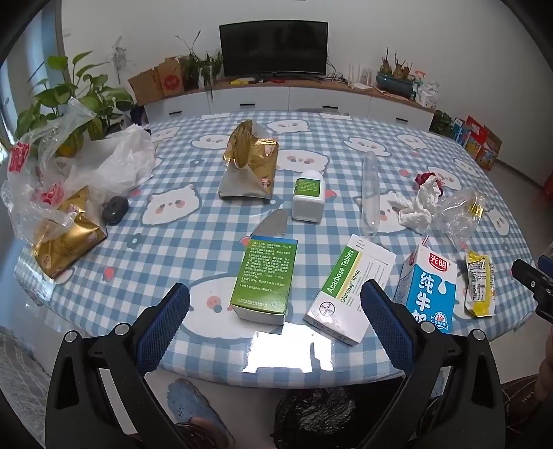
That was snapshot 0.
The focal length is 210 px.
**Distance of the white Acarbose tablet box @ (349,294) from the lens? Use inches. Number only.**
7.7

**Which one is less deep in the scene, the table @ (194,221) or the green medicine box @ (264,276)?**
green medicine box

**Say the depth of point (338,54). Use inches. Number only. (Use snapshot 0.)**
43.9

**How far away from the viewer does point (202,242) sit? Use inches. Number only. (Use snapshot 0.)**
10.4

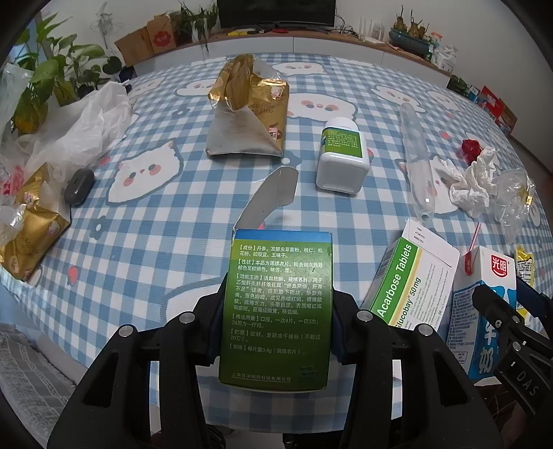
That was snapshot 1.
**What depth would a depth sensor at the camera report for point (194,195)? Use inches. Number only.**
7.4

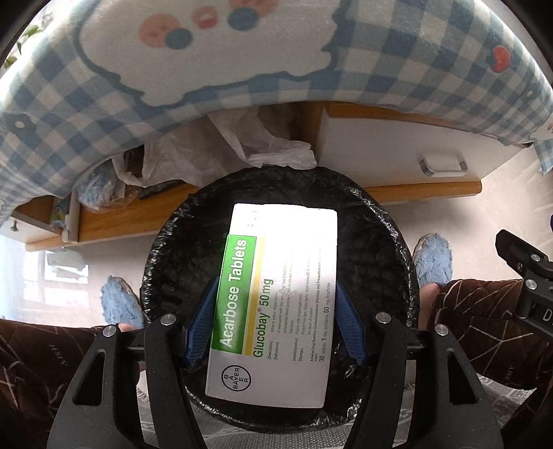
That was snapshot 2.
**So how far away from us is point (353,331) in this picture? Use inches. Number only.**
3.0

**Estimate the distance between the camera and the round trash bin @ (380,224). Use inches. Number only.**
7.6

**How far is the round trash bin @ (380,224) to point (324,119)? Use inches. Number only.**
4.5

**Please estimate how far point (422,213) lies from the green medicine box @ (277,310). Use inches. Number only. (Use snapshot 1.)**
6.3

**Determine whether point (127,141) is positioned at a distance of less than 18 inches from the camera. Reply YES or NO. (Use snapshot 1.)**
YES.

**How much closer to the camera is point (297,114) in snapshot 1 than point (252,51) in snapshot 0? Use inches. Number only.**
33.5

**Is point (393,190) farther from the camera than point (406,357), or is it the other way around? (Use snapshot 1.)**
point (393,190)

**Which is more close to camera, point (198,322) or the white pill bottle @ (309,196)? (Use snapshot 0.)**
point (198,322)

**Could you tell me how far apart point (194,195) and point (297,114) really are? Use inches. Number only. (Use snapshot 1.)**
6.3

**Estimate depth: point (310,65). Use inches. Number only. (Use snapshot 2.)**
2.8

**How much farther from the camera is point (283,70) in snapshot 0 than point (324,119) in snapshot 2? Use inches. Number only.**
40.9

